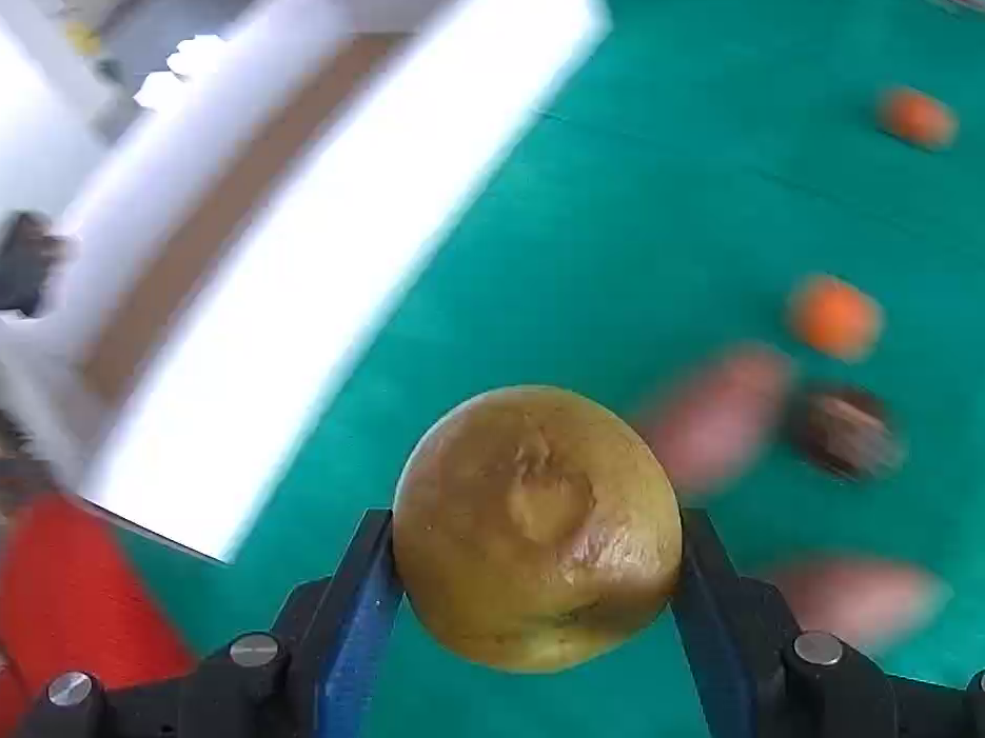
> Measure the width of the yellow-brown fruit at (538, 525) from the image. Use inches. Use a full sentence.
The breadth of the yellow-brown fruit at (538, 525) is about 1.8 in.
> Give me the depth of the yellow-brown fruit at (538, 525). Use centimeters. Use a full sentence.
The camera is separated from the yellow-brown fruit at (538, 525) by 9.1 cm.
